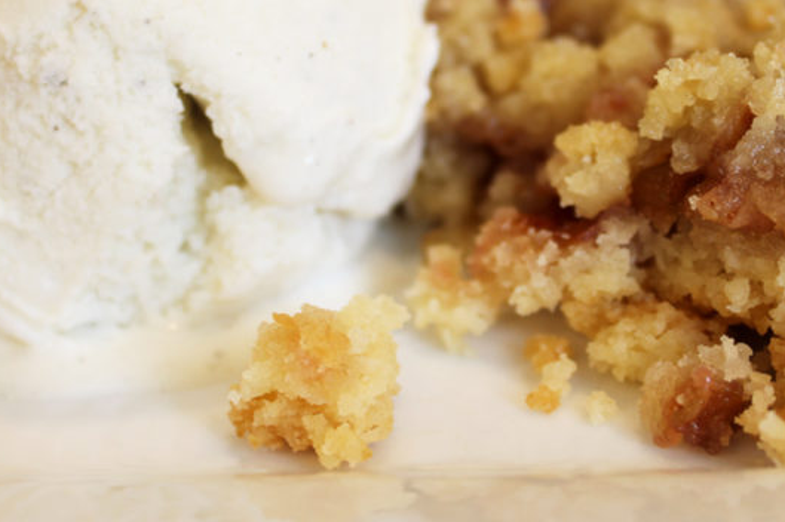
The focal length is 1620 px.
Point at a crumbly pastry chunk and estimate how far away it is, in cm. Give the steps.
Location: (322, 381)
Endpoints: (250, 442), (405, 312)
Apparent size = √((405 - 250)² + (442 - 312)²) = 202 px
Physical size ≈ 1.9 cm
Distance from the camera = focal length · physical size / apparent size = 1620 · 1.9 / 202 = 15.2 cm
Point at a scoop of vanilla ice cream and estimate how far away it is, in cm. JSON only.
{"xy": [147, 83], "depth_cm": 15.7}
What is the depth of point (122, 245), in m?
0.16
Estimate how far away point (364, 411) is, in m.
0.15
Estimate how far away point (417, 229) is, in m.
0.18
